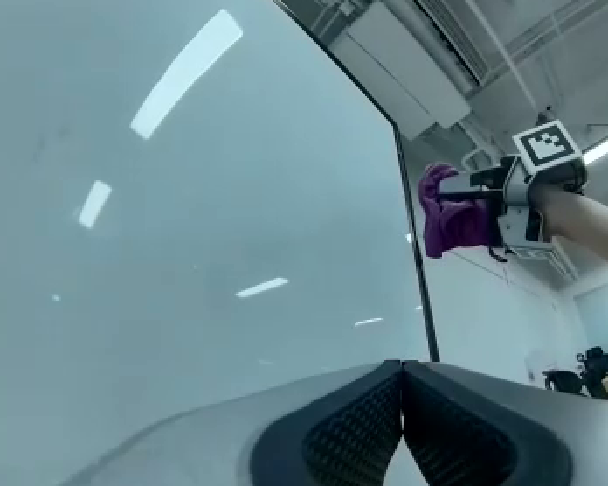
Depth estimate for point (526, 334), please.
Around 78.2 in

I want to know how far point (194, 348) is from point (449, 118).
Around 78.2 in

depth of point (196, 189)
Around 7.3 in

At what distance from the camera does point (449, 118) appear?
Around 60.8 in

Is the distance from the camera to point (194, 348) greater than the distance to point (477, 324)? Return a boolean.
False

Report the point-to-point distance between point (196, 189) and point (477, 324).
Around 79.8 in

